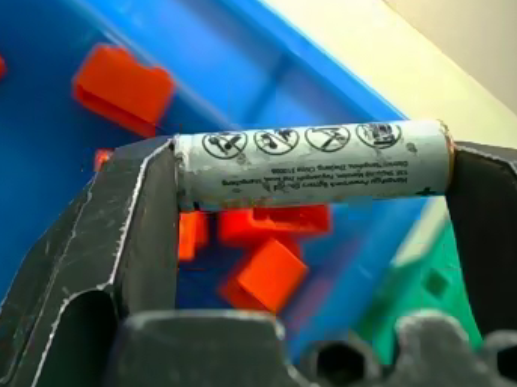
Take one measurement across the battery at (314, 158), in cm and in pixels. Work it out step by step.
True size ≈ 1.4 cm
Endpoints: (312, 127), (317, 203)
Size in the image = √((317 - 312)² + (203 - 127)²) = 76 px
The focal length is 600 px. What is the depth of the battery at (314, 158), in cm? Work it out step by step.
Distance from the camera = focal length × true size / size in the image = 600 × 1.4 / 76 = 11.1 cm
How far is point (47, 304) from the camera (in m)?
0.06
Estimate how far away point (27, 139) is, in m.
0.20
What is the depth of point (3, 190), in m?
0.19
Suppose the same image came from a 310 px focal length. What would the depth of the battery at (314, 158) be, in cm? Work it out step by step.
Distance from the camera = focal length × true size / size in the image = 310 × 1.4 / 76 = 5.7 cm
